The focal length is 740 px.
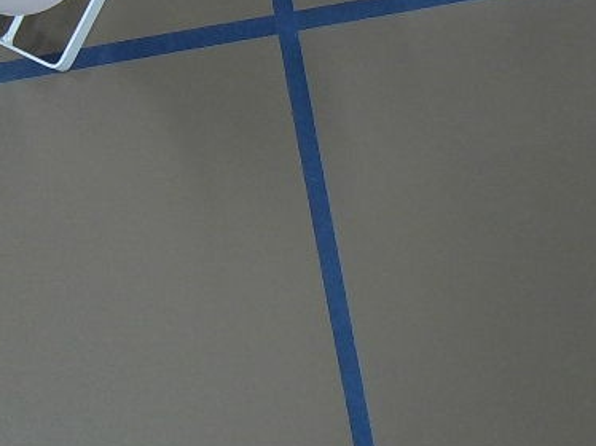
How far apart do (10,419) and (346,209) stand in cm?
19.6

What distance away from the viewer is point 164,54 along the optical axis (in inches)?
14.39

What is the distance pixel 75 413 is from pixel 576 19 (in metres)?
0.319

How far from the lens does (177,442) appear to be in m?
0.383

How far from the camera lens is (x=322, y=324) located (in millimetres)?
377

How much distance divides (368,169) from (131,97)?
0.123 metres

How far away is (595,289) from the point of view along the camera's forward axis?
37.5 cm

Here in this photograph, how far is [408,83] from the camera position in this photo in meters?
0.366

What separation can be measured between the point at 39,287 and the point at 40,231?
0.028 metres

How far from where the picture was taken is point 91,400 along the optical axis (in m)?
0.381

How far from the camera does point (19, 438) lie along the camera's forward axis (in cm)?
38.3

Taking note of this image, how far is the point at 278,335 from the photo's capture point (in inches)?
14.88

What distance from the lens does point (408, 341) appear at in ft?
1.240

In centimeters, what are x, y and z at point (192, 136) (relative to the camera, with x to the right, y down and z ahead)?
(-5.3, -4.3, 36.9)

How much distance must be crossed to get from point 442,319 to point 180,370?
133 millimetres

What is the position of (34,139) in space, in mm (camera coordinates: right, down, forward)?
(-130, -41, 370)

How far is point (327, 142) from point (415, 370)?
123 mm

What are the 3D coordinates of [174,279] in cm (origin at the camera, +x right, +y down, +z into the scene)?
(-6.1, 2.8, 37.6)
